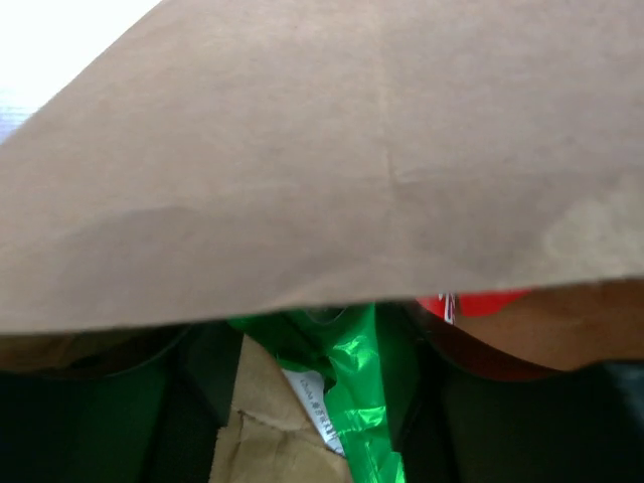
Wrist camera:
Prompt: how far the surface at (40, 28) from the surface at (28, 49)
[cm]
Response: 1.2 centimetres

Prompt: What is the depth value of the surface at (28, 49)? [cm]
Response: 18.8 centimetres

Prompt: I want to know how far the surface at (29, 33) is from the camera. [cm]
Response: 18.7 centimetres

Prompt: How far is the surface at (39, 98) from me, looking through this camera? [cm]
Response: 19.0 centimetres

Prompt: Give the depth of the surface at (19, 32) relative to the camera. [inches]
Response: 7.3 inches

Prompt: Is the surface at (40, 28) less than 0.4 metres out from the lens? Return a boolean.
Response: True

